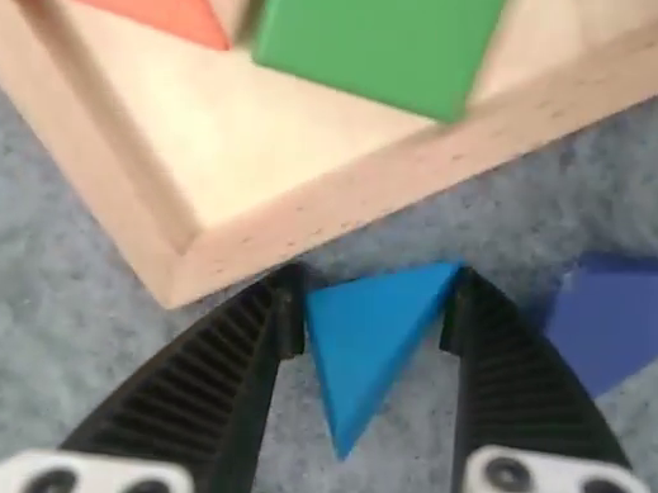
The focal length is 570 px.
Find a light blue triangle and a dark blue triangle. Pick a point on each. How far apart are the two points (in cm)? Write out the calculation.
Light blue triangle: at (368, 325), depth ≈ 11.1 cm
Dark blue triangle: at (621, 312), depth ≈ 11.9 cm
Difference across the image ≈ 5.3 cm
Depth difference = 11.9 - 11.1 = 0.8 cm
Total distance = sqrt(difference across the image^2 + depth difference^2) = sqrt(5.3^2 + 0.8^2) = 5.4 cm
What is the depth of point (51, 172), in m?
0.105
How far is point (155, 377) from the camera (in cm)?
9.1
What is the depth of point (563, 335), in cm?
12.0
